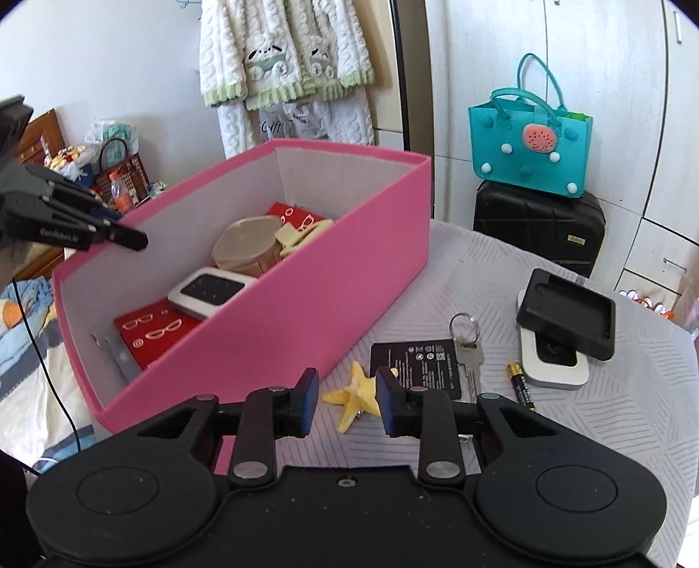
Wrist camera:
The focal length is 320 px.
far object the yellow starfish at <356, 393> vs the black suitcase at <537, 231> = the black suitcase
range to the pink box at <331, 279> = 194 mm
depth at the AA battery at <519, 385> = 199 mm
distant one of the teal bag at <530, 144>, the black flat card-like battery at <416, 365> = the teal bag
